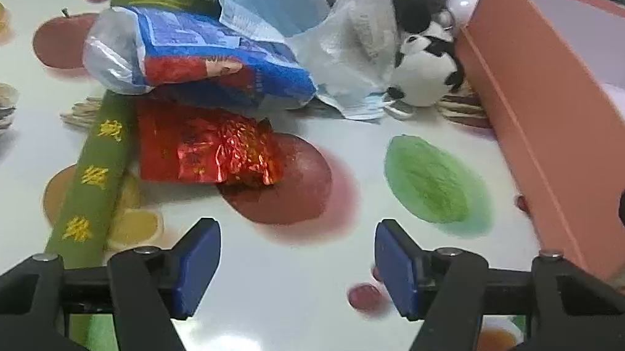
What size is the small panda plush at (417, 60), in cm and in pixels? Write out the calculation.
Physical span ≈ 6.1 cm
Opposite edges: (405, 38), (438, 100)
Span in the image = sqrt((438 - 405)^2 + (100 - 38)^2) = 70 px
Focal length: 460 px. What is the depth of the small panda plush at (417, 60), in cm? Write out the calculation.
Depth = focal length * physical span / span in the image = 460 * 6.1 / 70 = 40.1 cm
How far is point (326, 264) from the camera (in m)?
0.28
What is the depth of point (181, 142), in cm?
28.6
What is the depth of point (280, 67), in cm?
31.9
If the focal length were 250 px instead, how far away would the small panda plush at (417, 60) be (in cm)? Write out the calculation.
Depth = focal length * physical span / span in the image = 250 * 6.1 / 70 = 21.8 cm
